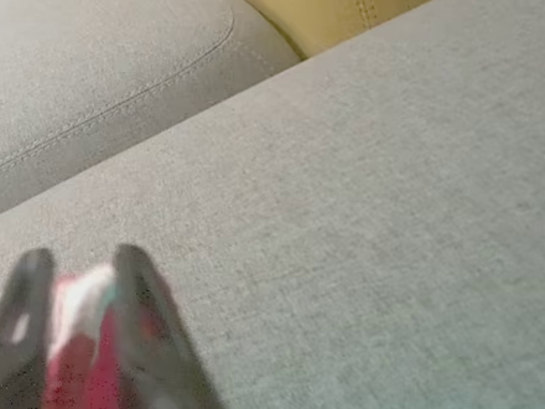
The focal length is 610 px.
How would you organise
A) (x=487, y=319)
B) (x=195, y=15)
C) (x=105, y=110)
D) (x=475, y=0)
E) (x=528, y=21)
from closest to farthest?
(x=487, y=319) < (x=528, y=21) < (x=475, y=0) < (x=105, y=110) < (x=195, y=15)

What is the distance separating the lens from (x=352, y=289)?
6.80 inches

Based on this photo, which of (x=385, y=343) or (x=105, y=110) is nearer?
(x=385, y=343)

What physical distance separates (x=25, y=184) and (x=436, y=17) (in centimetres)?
30.6

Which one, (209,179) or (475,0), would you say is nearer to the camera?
(209,179)

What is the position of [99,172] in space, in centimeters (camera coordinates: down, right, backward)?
(-1.6, -8.4, -29.7)

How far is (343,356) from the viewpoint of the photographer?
0.16 meters

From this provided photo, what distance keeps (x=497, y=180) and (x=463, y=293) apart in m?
0.04

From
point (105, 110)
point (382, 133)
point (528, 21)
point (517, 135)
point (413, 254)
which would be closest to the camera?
point (413, 254)

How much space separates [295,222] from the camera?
20.2cm

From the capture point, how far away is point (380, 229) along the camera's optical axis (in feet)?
0.62

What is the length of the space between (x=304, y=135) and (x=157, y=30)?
30.4 cm

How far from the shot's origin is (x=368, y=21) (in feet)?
1.49

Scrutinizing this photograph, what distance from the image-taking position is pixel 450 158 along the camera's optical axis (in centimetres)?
20.6

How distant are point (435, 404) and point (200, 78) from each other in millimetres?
373

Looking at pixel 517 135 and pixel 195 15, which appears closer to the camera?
pixel 517 135

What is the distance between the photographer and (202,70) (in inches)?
18.85

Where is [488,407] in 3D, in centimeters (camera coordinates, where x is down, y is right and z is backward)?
(4.1, 4.1, -13.9)

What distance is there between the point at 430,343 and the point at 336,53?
193 mm

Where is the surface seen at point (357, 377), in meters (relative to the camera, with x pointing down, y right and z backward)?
(0.040, 0.018, -0.151)

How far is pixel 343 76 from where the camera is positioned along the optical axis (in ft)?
0.93

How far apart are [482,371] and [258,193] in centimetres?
9.8

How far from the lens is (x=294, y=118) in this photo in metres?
0.26
